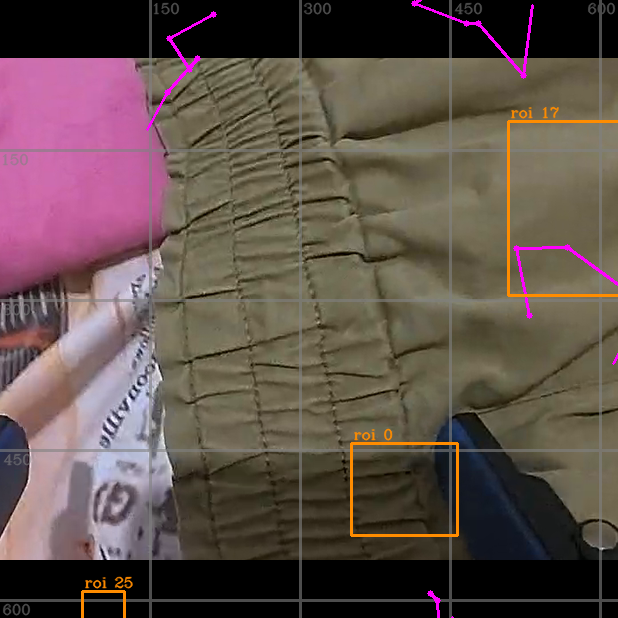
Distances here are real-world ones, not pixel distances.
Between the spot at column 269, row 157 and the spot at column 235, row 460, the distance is 7.6 centimetres.
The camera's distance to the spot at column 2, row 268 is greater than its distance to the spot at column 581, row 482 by 8.0 centimetres.
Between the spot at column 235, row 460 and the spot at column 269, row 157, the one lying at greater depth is the spot at column 269, row 157.
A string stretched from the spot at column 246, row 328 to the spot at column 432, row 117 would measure 7.0 centimetres.
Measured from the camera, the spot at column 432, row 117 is 13.0 centimetres away.
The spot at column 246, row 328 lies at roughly 12.2 centimetres from the camera.
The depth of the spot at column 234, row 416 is 11.4 centimetres.
